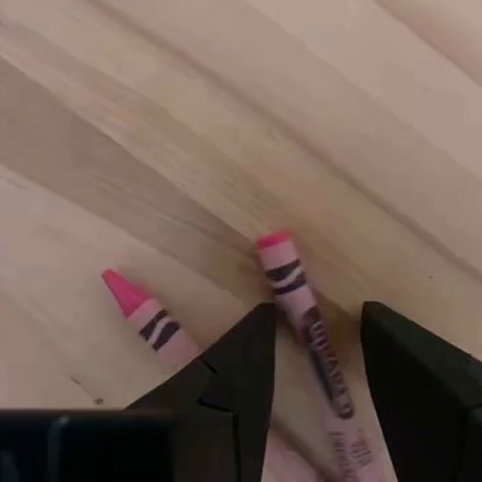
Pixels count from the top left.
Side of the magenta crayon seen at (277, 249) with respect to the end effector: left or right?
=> Going by the photo, left.
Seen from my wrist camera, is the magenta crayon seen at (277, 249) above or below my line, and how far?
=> I'd say 1.7 centimetres up.
